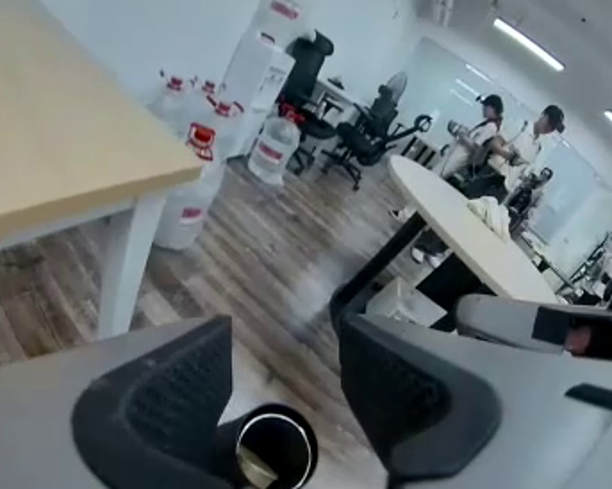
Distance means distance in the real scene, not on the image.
> What's the length of the vector from pixel column 382, row 213 to pixel column 484, row 81?
My estimate is 3.71 metres.
> pixel column 500, row 295 vs pixel column 145, row 22, which is further away
That's pixel column 145, row 22.
> Work out how far pixel column 382, row 213 is from the camera's viewpoint.
It's about 2.89 metres away.
> From where this photo was taken, how far away is pixel column 484, row 81?
Looks like 3.95 metres.
> Where along the depth axis is pixel column 380, row 132, counting from the camera?
4.34 metres, roughly.
> Which is farther from the spot the photo was taken from, pixel column 480, row 266 or pixel column 329, row 270?
Pixel column 329, row 270, it's more distant.
